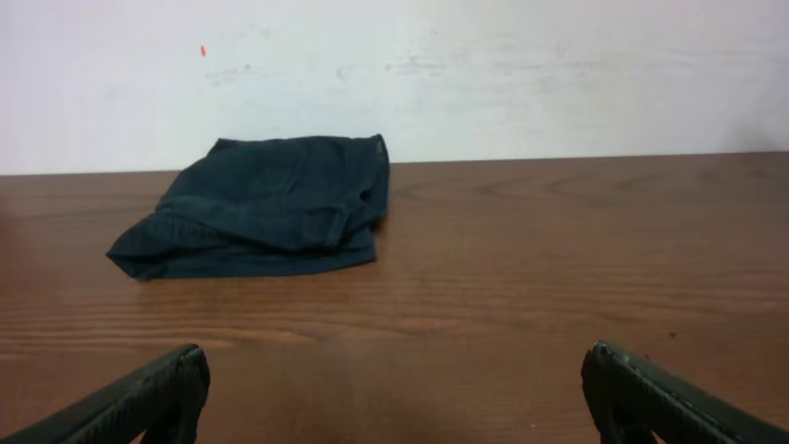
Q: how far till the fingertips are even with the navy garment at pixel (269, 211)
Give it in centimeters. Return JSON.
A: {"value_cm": 27.5}
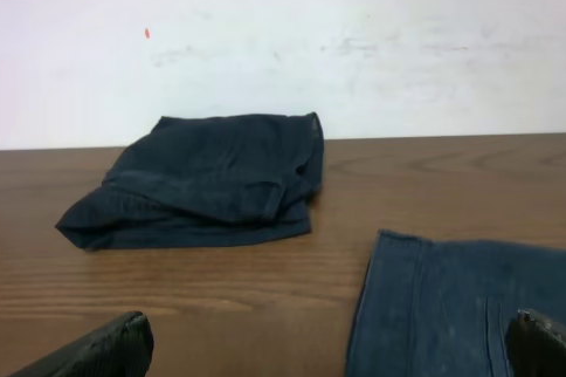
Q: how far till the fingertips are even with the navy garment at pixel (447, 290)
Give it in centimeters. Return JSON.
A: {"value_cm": 18.3}
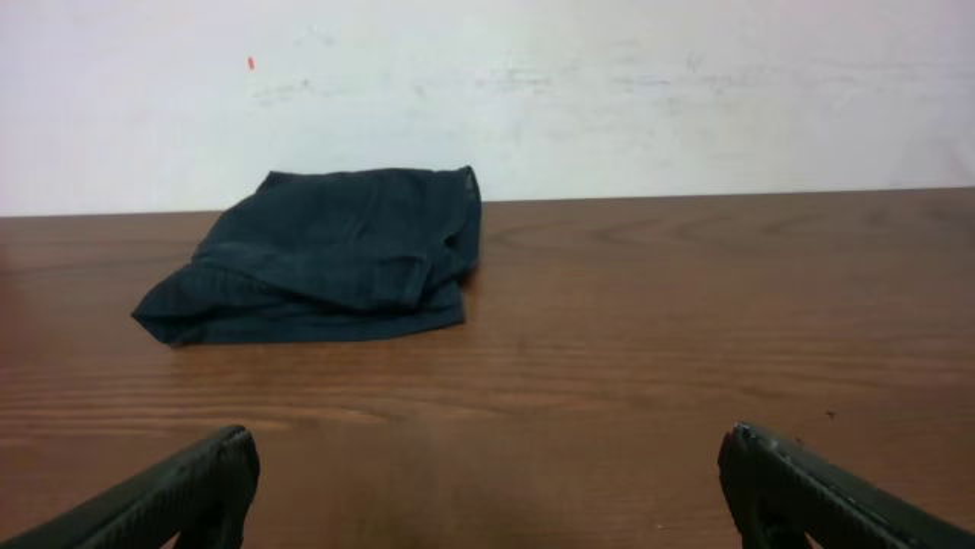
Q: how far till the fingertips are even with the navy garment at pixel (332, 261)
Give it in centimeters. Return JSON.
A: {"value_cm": 27.6}
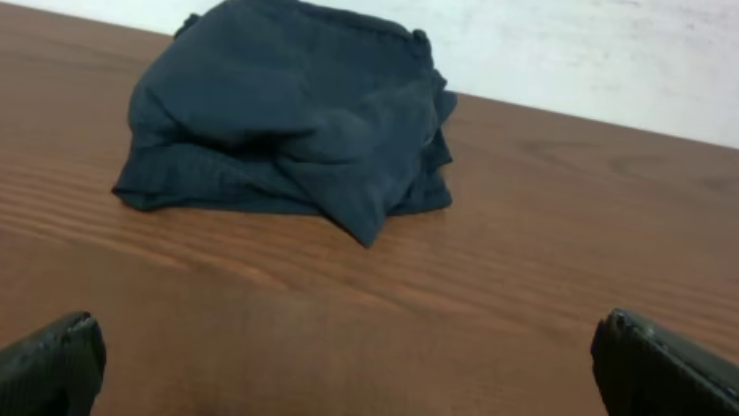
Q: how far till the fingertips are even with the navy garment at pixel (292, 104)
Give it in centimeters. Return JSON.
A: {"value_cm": 26.9}
